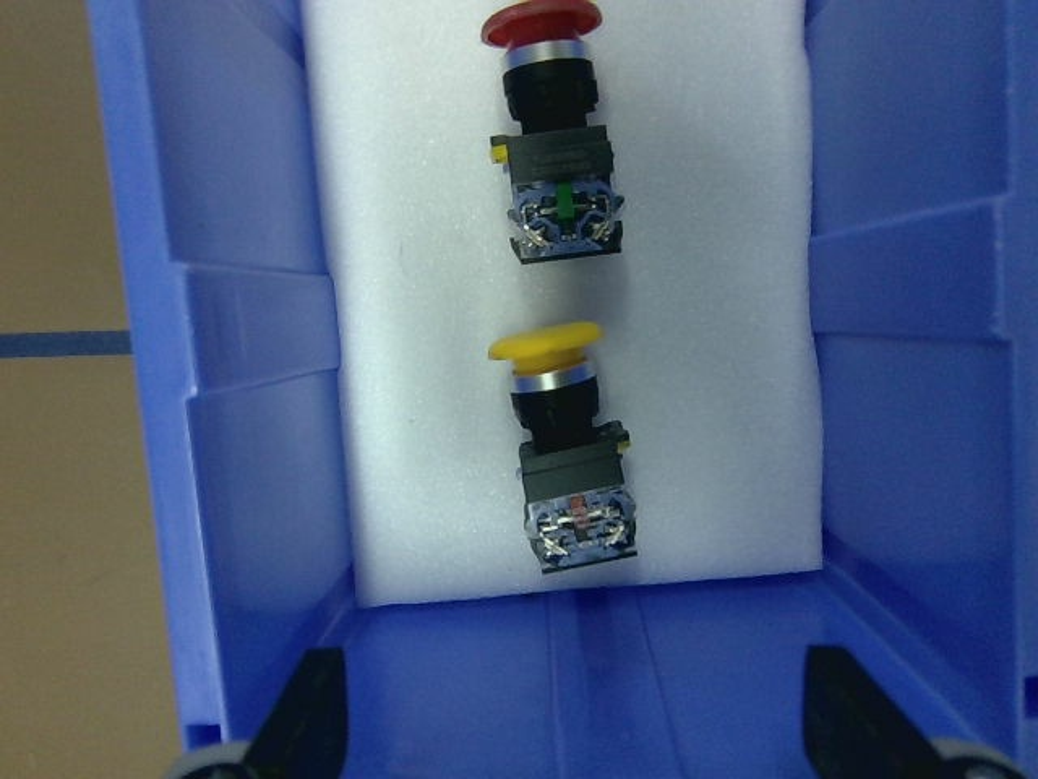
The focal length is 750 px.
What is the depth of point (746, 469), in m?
0.269
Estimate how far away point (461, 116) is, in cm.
26.0
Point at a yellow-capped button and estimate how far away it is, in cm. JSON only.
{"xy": [545, 349], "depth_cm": 24.4}
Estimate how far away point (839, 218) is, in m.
0.237
